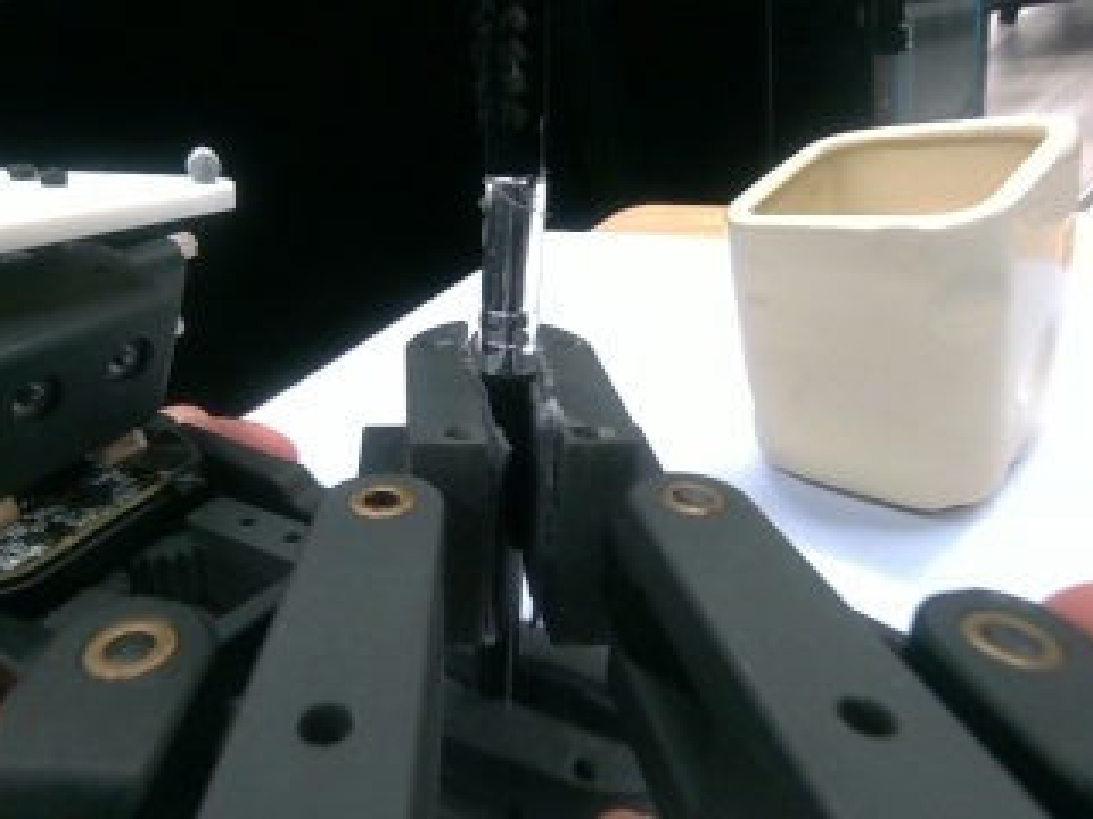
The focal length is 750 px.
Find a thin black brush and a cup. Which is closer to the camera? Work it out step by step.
Thin black brush: at (510, 257), depth ≈ 9.2 cm
Cup: at (903, 308), depth ≈ 21.0 cm
Depths: 9.2 < 21.0
Closer to the camera: thin black brush
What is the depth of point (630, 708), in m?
0.075
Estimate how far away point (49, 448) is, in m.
0.134
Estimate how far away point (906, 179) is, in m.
0.261
